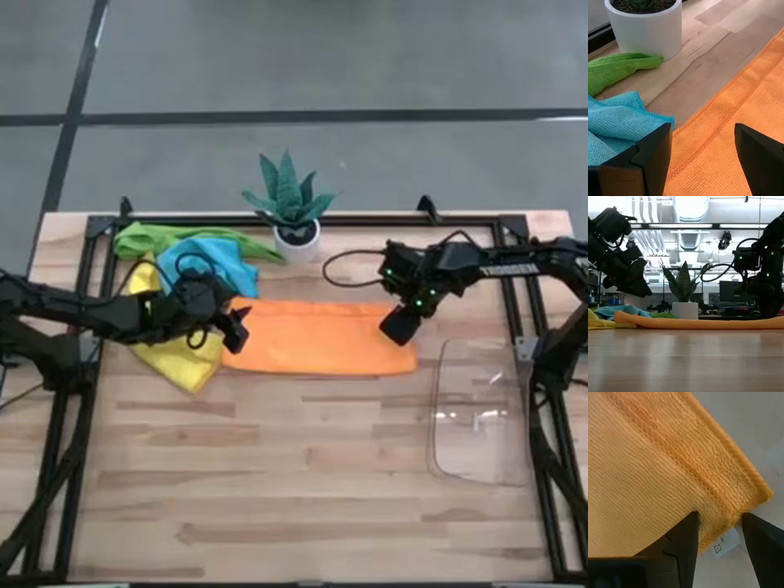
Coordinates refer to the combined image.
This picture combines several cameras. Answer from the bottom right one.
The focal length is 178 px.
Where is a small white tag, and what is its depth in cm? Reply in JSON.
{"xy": [722, 543], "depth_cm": 11.5}
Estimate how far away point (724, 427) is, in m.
0.10
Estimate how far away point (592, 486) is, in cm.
11.1
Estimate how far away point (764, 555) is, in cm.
7.5
